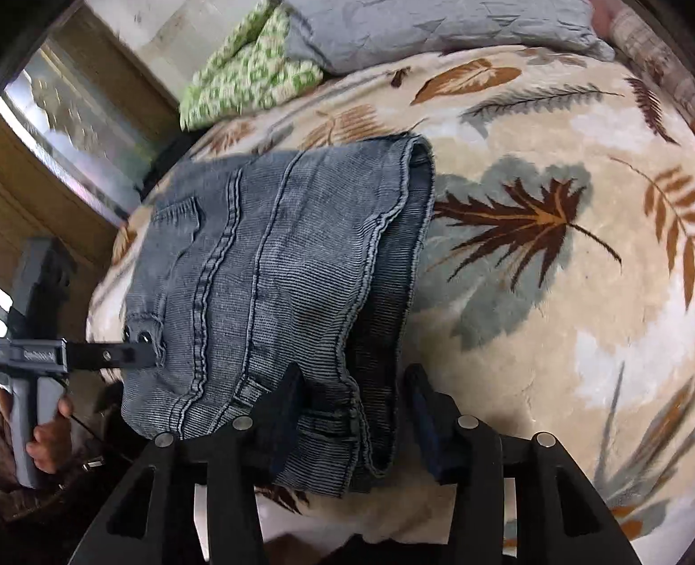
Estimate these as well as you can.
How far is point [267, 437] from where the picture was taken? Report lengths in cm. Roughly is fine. 7 centimetres
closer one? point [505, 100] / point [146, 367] point [146, 367]
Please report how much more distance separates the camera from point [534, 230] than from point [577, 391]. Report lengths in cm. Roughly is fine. 5 centimetres
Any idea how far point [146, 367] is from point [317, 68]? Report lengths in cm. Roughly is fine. 56 centimetres
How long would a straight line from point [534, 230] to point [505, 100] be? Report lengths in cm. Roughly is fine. 19 centimetres
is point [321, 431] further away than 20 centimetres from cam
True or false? false
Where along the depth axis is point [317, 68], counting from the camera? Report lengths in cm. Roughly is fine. 42 centimetres
